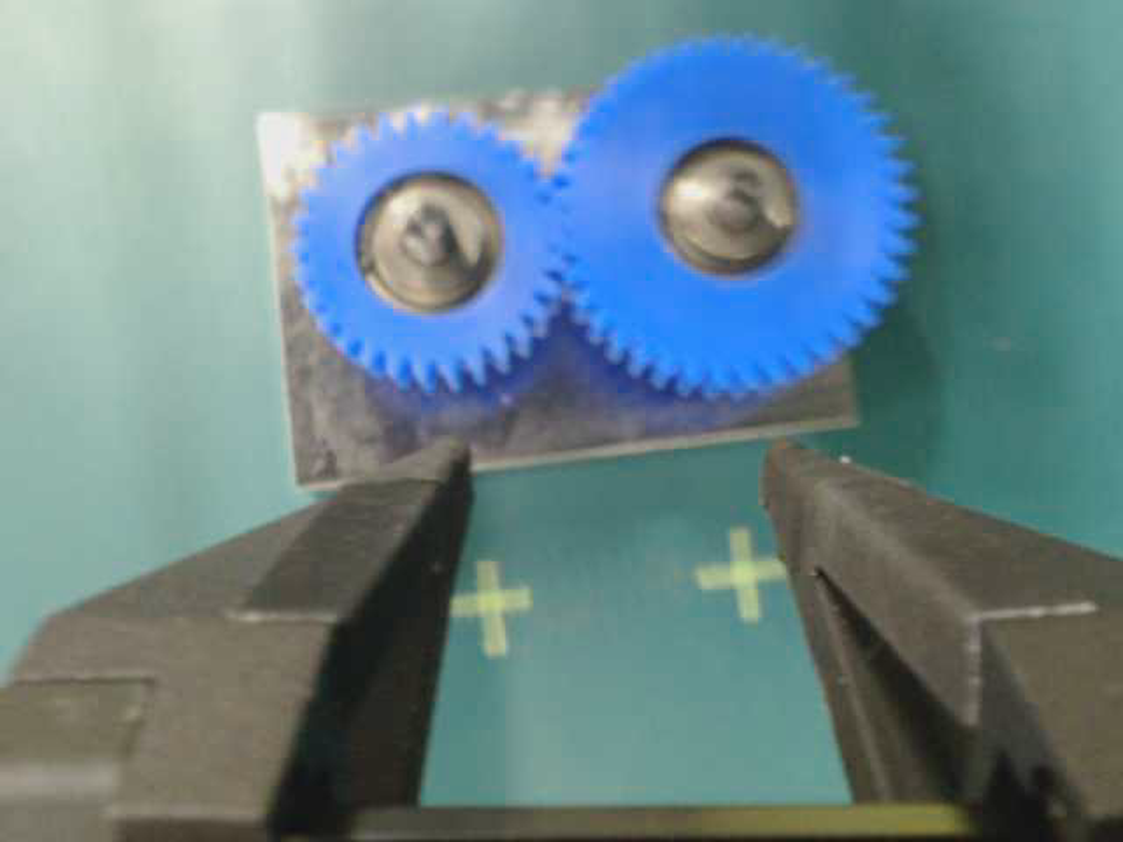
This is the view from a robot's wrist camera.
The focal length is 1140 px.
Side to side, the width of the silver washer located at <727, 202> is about 3.2 cm.
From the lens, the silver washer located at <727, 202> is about 27.6 cm away.
